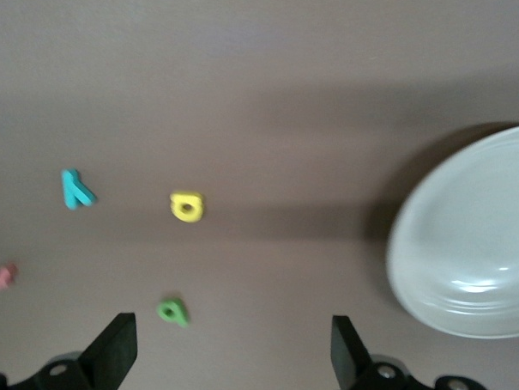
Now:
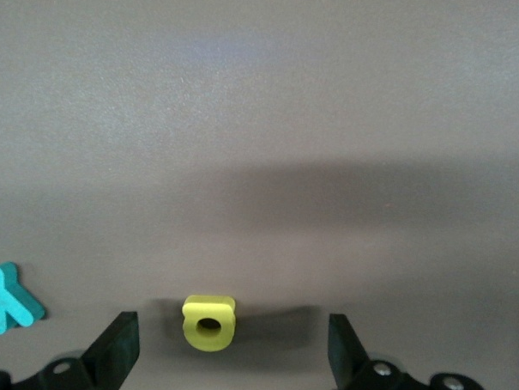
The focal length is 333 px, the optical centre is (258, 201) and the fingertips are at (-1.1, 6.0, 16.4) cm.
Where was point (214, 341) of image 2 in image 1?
[190, 216]
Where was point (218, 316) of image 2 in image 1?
[192, 203]
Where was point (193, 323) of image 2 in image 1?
[176, 205]
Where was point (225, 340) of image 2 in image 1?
[197, 217]
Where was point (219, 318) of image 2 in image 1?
[193, 204]
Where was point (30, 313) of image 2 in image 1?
[88, 198]
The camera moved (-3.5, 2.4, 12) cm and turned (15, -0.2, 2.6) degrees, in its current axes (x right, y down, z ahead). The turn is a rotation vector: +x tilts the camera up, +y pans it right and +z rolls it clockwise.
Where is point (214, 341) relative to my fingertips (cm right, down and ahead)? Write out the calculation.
In image 1: (190, 216)
Lens distortion: small
Corrected for the turn = (190, 216) rotated by (-15, 0.2, -2.6) degrees = (191, 310)
Shift in y = 310 - 341 = -31 px
Pixels from centre = 310 - 201 = 109 px
Depth = (focal length × move down - pixels from centre × move ahead) / shift = (333 × 2.4 - 109 × 12) / (-31) = (799.2 - 1308) / (-31) = -508.8 / (-31) = 16.4 cm
Right of the camera = (x - centre x) × depth / focal length = (214 - 258) × 16.4 / 333 = -2.2 cm
Down from the camera = (y - centre y) × depth / focal length = (341 - 201) × 16.4 / 333 = 6.9 cm
From the fingertips = (right, down, depth) - fingertips = (-2.2, 6.9, 16.4) - (-1.1, 6.0, 16.4) = (-1.1, 0.9, 0.0) cm
Would the fingertips close on that exact spot? yes
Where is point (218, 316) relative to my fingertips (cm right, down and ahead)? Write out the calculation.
In image 1: (192, 203)
Lens distortion: small
Corrected for the turn = (192, 203) rotated by (-15, 0.2, -2.6) degrees = (193, 295)
Shift in x = 193 - 218 = -25 px
Pixels from centre = 193 - 258 = -65 px
Depth = (focal length × move right - pixels from centre × move ahead) / shift = (333 × (-3.5) - (-65) × 12) / (-25) = (-1165.5 - (-780)) / (-25) = -385.5 / (-25) = 15.4 cm
Right of the camera = (x - centre x) × depth / focal length = (218 - 258) × 15.4 / 333 = -1.8 cm
Down from the camera = (y - centre y) × depth / focal length = (316 - 201) × 15.4 / 333 = 5.3 cm
From the fingertips = (right, down, depth) - fingertips = (-1.8, 5.3, 15.4) - (-1.1, 6.0, 16.4) = (-0.7, -0.7, -1.0) cm
Would the fingertips close on that exact spot? yes
